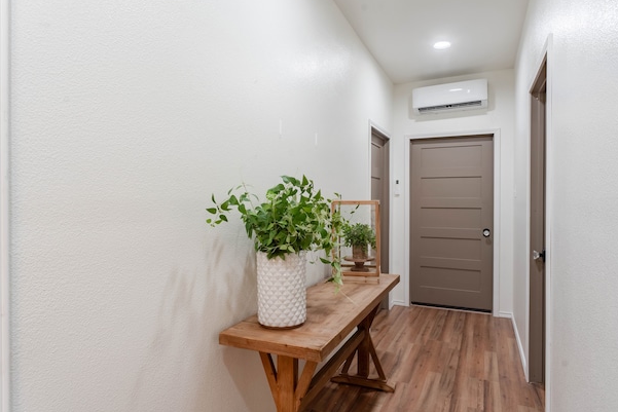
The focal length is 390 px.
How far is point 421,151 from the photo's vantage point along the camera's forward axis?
4.42 m

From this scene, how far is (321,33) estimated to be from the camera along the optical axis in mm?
2517

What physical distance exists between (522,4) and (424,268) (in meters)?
2.75

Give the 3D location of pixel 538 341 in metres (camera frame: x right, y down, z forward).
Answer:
(1.53, 0.90, 2.56)

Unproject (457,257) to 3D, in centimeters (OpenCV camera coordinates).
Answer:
(165, 57, 429)

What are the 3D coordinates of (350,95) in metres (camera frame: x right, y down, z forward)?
(0.33, -0.89, 3.08)

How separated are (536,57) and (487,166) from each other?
1934 mm

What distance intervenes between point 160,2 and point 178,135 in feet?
1.41

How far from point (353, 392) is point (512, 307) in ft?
7.70

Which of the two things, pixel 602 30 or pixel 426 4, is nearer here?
pixel 602 30

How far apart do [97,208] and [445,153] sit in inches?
155

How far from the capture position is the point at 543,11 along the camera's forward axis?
210 centimetres

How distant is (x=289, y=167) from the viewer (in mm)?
2136

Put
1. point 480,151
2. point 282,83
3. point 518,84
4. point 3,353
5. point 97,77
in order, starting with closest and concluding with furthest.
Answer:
point 3,353 → point 97,77 → point 282,83 → point 518,84 → point 480,151

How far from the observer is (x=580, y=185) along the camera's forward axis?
1.33 m

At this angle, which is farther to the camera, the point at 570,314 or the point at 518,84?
the point at 518,84

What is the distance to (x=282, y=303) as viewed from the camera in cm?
149

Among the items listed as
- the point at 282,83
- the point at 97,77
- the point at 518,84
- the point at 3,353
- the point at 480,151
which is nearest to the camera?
the point at 3,353

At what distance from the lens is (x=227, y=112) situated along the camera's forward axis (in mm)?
1604

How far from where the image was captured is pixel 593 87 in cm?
120

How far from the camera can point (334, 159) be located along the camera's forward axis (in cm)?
279

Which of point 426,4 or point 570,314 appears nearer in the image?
point 570,314

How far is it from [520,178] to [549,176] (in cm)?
148
